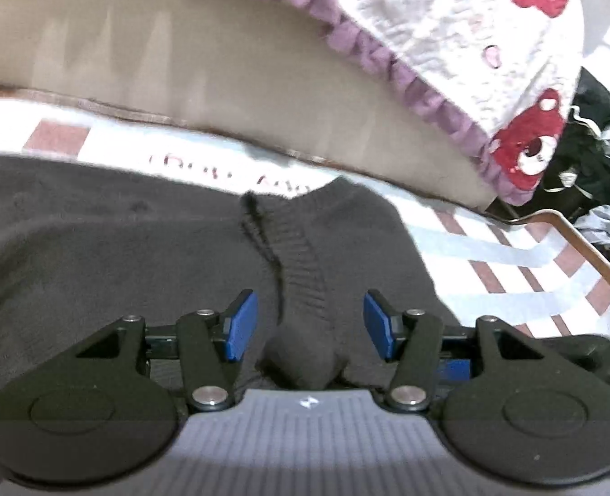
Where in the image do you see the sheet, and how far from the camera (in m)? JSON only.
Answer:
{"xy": [507, 256], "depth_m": 0.611}

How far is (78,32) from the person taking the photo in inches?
10.81

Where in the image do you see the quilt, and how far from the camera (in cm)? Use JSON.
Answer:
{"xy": [461, 29], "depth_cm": 37.4}

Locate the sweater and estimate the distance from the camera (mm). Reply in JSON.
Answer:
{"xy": [122, 233], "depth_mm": 192}

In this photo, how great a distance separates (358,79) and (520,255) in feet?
1.787

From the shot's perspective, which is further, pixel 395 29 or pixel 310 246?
pixel 395 29

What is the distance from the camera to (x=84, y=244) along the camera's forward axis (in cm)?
17.0

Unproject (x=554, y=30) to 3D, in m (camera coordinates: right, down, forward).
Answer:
(0.461, -0.385, 0.391)

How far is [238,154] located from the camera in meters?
0.414

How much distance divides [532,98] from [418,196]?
0.314 metres

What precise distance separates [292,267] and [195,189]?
0.132 m

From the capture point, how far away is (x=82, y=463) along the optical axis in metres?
0.039

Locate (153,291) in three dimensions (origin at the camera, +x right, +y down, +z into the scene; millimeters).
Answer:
(-90, 27, 187)

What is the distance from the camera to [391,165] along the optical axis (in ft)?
1.823

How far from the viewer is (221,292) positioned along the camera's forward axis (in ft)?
0.705

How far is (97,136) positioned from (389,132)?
0.420 meters

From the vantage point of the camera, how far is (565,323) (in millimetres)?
537

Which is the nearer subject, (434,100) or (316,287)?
(316,287)

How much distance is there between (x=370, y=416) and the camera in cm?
5.9

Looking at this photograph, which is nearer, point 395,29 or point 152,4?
point 152,4
